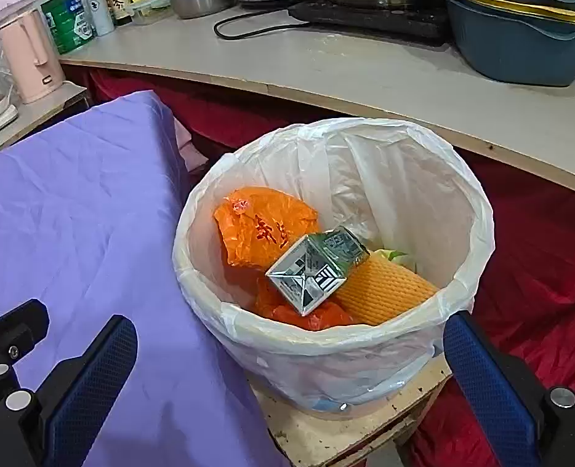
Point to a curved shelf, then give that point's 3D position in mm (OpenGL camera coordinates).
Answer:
(411,89), at (141, 162, -396)

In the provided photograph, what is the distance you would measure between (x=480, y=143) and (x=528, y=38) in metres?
0.161

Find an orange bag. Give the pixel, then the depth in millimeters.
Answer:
[264,224], 352 millimeters

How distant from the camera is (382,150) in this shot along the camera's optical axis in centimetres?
36.6

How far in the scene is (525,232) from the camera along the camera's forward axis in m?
0.444

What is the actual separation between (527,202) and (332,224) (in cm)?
25.4

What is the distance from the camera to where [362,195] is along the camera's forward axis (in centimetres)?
40.8

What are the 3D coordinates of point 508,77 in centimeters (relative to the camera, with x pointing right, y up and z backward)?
(27.2, 18.9, -38.4)

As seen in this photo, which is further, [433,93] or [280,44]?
[280,44]

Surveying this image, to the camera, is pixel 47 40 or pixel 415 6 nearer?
pixel 415 6

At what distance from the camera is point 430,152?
12.72 inches

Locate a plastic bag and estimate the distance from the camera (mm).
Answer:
(466,194), 282 mm

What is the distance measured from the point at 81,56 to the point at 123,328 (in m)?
0.993

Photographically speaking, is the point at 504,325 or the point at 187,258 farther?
the point at 504,325

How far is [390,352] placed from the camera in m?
0.243

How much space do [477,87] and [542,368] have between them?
48.0 cm

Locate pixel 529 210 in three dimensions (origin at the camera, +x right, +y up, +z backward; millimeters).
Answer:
(311, 26, -421)

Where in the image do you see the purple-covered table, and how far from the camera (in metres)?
(42, 231), 0.372 metres

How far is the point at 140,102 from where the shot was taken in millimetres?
572

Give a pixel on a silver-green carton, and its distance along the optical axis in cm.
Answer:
[313,271], 27.4 cm

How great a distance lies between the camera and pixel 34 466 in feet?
0.155

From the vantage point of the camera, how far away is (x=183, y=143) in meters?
0.684
